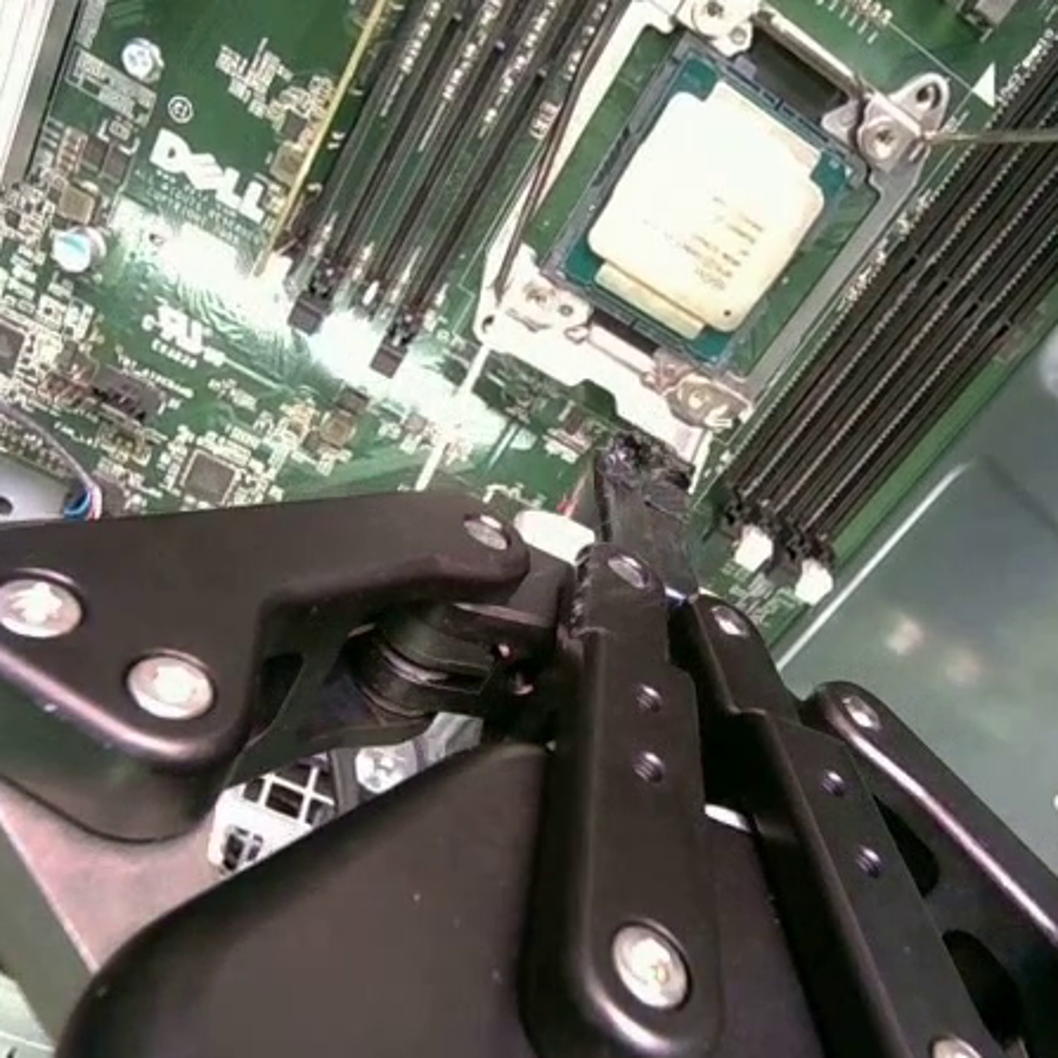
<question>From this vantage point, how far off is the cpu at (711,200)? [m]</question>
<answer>0.207 m</answer>
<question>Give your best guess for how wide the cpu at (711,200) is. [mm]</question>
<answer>43 mm</answer>
